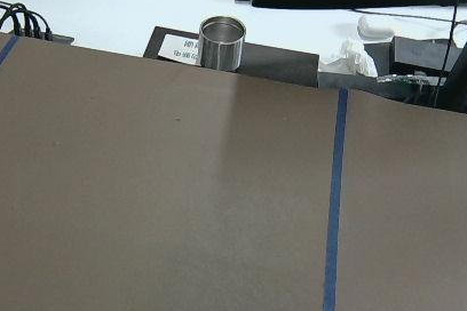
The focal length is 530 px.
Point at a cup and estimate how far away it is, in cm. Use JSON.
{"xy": [221, 34], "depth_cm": 65.2}
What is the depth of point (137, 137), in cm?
55.4
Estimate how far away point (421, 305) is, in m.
0.45
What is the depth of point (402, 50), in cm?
78.3
